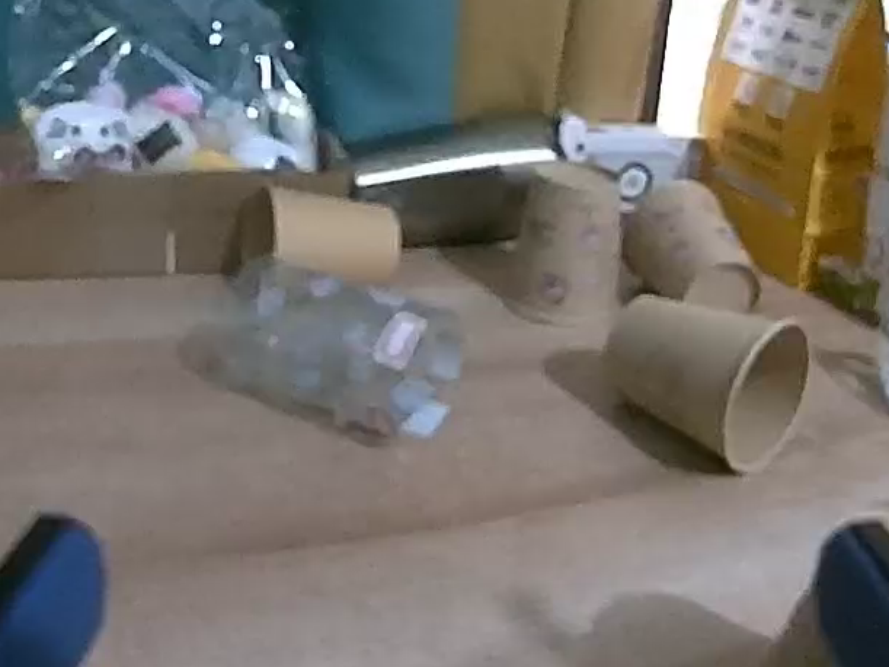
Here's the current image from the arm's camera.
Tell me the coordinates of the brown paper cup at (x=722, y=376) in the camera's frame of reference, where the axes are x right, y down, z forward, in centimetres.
[11.6, 3.6, 37.7]

